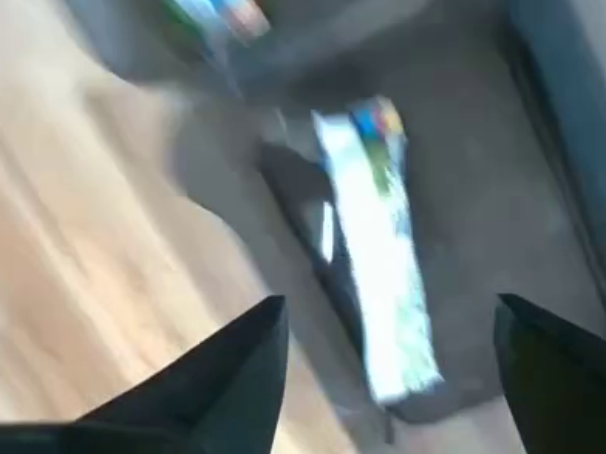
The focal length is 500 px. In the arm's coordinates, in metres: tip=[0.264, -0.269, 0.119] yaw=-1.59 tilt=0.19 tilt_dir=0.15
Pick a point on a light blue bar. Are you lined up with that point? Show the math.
Light blue bar: pixel (373, 258)
Spot straight below the gripper: (376, 230)
Gap right in the image ≈ -0.001 m
Gap up in the image ≈ -0.012 m
Image right, in the arm's axes = (cos(yaw), sin(yaw)) = (cos(-1.59), sin(-1.59)) = (-0.019, -1.000)
Image up, in the arm's axes = (-sin(yaw), cos(yaw)) = (1.000, -0.019)
Move = gap right × image right + gap up × image up = -0.001 × (-0.019, -1.000) + (-0.012) × (1.000, -0.019) = (-0.012, 0.001) m
New position = tip + move = (0.264, -0.269) + (-0.012, 0.001) = (0.252, -0.268) m
Length of the move = √((-0.012)² + 0.001²) = 0.012 m
Lined up (within 0.02 m)? 0.012 < 0.02, so yes
